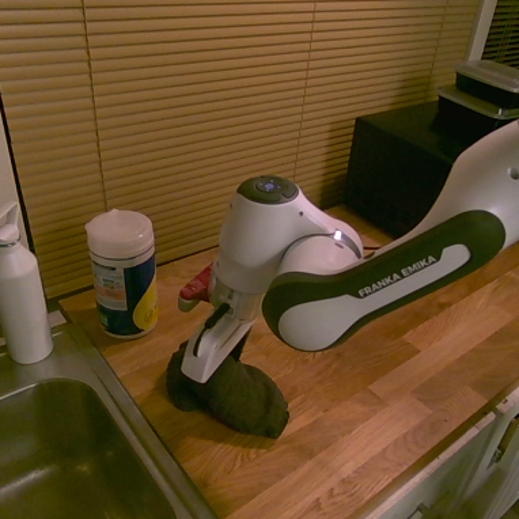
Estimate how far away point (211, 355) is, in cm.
67.0
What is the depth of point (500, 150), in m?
0.515
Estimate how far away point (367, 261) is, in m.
0.539
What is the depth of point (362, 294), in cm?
54.2
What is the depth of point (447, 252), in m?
0.512
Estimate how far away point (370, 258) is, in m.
0.542
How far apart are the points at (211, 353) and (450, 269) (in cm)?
30.7
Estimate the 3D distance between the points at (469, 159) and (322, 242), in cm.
18.0
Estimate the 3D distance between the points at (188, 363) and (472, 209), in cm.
39.0
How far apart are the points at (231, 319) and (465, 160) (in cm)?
33.9
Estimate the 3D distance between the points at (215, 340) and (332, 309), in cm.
18.0
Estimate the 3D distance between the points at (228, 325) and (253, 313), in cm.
3.5
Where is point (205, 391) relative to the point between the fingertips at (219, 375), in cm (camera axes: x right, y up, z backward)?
-1.5, -1.3, 4.8
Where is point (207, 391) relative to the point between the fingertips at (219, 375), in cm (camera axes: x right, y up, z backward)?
-1.3, -1.2, 5.1
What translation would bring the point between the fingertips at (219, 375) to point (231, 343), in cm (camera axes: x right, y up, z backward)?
2.7, 6.7, 10.4
